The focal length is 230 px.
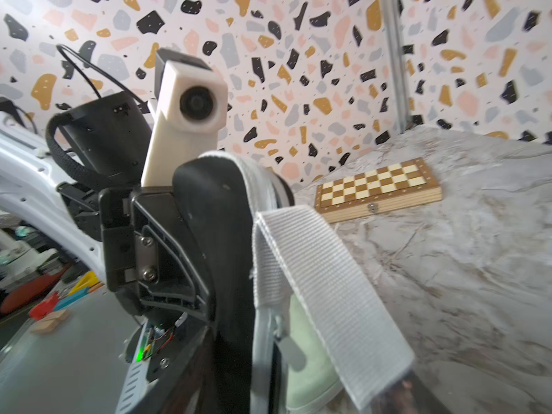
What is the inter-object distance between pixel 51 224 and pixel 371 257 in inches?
18.82

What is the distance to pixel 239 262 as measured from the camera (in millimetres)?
83

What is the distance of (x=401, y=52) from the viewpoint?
0.65 meters

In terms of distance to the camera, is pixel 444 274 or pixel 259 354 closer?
pixel 259 354

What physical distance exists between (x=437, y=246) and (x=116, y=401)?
536 mm

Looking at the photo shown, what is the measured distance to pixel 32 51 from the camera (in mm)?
523

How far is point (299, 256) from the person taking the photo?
0.07m

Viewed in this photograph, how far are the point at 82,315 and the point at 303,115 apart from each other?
0.77 m

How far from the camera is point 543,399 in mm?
184

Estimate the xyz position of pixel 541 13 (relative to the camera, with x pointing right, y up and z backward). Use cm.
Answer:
(45.0, 30.5, -36.5)

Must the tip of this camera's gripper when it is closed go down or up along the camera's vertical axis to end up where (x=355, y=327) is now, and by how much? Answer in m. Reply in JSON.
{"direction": "up", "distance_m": 0.019}

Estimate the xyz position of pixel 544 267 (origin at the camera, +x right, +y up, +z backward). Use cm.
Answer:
(31.7, -6.7, -25.6)

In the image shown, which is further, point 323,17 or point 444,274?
point 323,17

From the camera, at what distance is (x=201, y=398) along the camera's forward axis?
0.08 metres

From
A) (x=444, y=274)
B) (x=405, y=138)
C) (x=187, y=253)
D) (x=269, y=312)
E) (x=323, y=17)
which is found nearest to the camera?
(x=269, y=312)

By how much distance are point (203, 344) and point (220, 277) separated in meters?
0.02

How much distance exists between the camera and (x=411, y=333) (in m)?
0.27

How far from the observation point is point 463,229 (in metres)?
0.34

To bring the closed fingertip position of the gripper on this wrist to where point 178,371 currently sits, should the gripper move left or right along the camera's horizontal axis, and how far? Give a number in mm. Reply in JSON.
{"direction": "left", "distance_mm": 35}

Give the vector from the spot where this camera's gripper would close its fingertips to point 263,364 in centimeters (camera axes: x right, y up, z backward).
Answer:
(-1.0, -0.3, 1.0)

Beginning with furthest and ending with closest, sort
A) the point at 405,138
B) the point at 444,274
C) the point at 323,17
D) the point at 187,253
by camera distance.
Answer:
the point at 405,138 > the point at 323,17 > the point at 444,274 > the point at 187,253

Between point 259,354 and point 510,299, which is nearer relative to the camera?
point 259,354

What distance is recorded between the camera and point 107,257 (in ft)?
0.49

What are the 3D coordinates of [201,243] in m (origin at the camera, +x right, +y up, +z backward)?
(-0.034, -0.016, -0.111)

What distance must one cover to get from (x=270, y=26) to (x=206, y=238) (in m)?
0.66

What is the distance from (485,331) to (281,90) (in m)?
0.63

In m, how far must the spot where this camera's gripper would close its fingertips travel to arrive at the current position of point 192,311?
0.05
